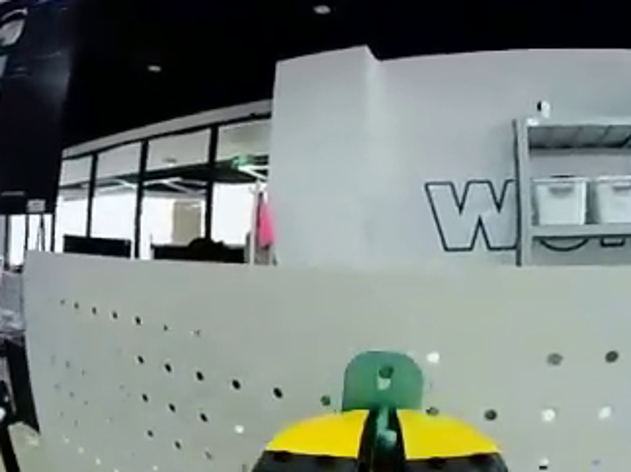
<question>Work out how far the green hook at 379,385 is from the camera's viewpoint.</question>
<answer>The camera is 120 millimeters from the green hook at 379,385.</answer>
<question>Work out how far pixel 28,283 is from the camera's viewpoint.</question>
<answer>The camera is 317 millimeters from pixel 28,283.</answer>
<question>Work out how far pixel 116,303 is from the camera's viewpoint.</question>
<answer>The camera is 251 millimeters from pixel 116,303.</answer>
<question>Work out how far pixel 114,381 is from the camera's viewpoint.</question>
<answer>The camera is 253 millimeters from pixel 114,381.</answer>
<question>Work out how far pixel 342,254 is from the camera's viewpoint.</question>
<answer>The camera is 2609 millimeters from pixel 342,254.</answer>
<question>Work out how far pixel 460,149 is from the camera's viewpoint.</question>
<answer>The camera is 2518 millimeters from pixel 460,149.</answer>
